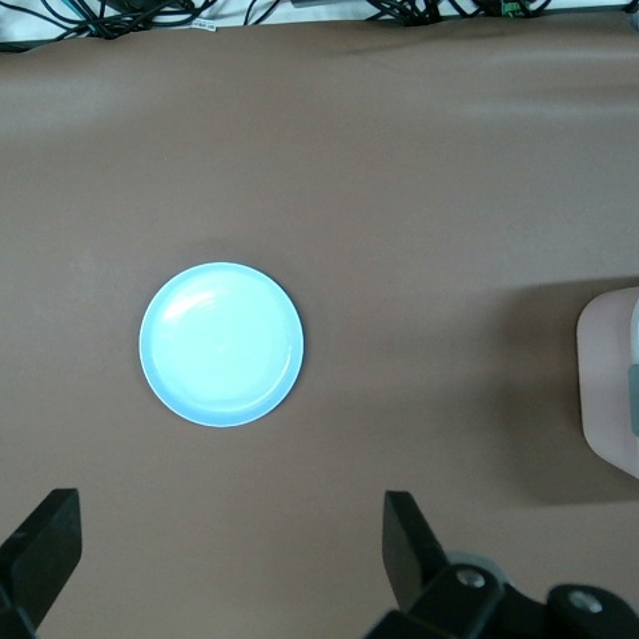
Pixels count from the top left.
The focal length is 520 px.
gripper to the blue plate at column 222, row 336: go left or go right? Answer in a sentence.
I'd say left.
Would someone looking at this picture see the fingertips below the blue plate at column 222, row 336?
Yes.
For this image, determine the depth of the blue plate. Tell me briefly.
Roughly 59.2 centimetres from the viewpoint.
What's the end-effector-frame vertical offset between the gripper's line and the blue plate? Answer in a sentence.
Offset is 1.2 centimetres up.
